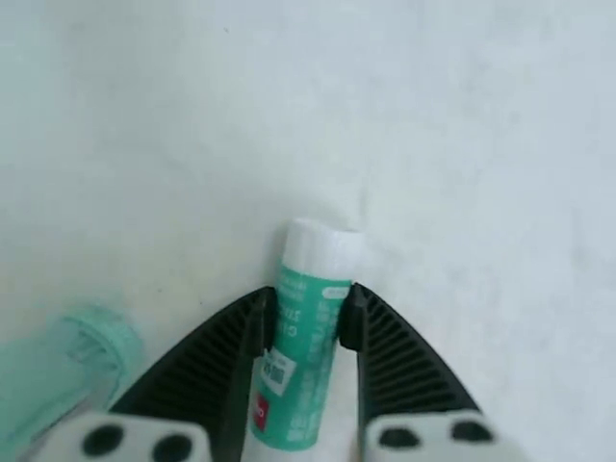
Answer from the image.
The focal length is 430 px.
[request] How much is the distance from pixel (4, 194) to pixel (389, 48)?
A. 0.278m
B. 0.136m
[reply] B
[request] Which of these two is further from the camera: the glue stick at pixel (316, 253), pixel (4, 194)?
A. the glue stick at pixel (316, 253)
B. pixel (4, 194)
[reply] B
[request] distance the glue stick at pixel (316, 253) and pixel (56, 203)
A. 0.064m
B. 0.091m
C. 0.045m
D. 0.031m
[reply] B
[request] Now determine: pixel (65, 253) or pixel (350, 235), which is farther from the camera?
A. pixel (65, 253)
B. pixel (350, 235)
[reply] A
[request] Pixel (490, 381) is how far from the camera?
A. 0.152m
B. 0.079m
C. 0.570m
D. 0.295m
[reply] A
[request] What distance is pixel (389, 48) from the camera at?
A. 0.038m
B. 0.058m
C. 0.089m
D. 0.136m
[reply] D
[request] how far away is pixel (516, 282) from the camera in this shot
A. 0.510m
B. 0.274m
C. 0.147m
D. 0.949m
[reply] C
